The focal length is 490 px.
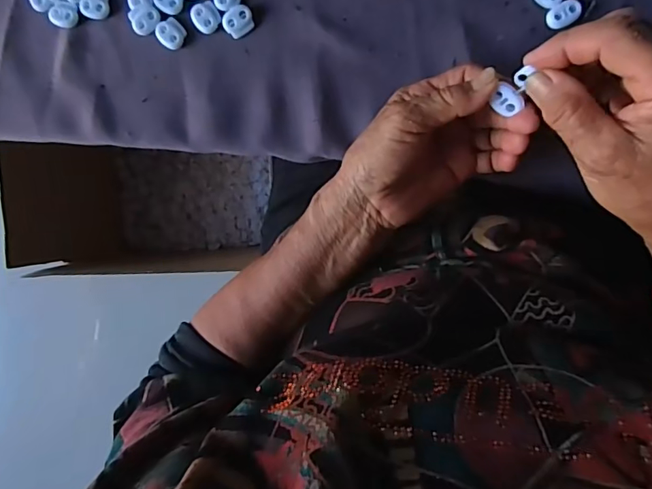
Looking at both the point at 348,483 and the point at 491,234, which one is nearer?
the point at 348,483

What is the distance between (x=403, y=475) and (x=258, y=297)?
157 mm

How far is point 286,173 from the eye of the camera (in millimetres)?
474

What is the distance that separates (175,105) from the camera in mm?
362

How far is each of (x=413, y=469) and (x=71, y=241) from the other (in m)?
0.714

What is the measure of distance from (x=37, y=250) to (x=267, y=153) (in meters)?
0.499

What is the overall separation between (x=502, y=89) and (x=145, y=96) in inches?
9.81

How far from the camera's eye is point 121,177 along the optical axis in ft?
2.950

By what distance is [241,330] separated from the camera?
0.331 metres

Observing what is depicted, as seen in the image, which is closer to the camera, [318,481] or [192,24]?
[318,481]

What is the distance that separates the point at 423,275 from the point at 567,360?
0.092 m

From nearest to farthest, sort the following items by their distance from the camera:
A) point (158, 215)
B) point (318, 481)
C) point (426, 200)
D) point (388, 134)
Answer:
point (318, 481) < point (388, 134) < point (426, 200) < point (158, 215)

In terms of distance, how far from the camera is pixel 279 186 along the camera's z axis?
0.478 metres

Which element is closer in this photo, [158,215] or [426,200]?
[426,200]

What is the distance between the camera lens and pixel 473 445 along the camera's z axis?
21.8 centimetres

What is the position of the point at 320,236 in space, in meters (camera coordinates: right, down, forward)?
(-0.004, -0.005, 0.314)

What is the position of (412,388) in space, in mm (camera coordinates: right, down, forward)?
(40, 69, 235)

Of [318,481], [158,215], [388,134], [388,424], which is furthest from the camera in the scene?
[158,215]

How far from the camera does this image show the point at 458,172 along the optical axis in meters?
0.320

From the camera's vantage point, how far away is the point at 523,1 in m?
0.339

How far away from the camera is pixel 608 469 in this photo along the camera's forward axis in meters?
0.211

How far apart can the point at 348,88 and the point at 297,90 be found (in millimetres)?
36

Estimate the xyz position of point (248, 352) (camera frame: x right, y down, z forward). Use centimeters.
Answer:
(-5.4, 7.4, 33.3)
